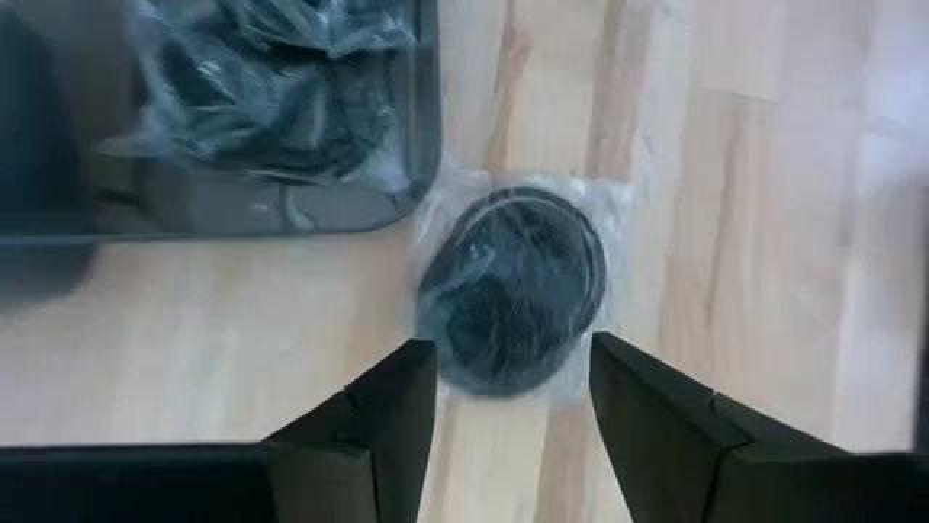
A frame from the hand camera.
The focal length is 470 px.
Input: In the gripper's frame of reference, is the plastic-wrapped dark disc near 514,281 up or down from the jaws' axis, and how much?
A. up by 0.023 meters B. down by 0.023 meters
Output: B
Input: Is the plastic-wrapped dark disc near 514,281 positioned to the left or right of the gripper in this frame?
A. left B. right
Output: B
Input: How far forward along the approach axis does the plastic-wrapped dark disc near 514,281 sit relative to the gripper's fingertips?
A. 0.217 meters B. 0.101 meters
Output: B
